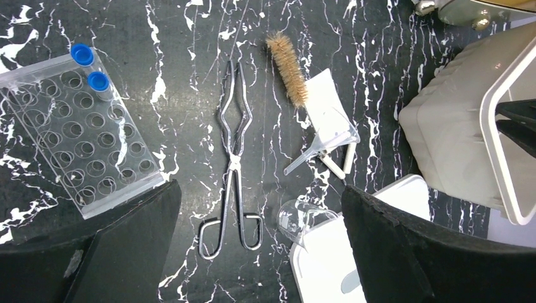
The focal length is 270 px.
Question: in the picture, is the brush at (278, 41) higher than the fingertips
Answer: yes

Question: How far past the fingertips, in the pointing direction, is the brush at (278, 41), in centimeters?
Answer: 22.5

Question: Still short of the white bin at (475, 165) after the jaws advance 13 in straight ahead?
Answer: no

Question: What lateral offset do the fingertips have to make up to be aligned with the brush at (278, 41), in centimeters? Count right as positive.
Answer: +2.0

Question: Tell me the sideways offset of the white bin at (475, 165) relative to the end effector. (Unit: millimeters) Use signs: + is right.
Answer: +294

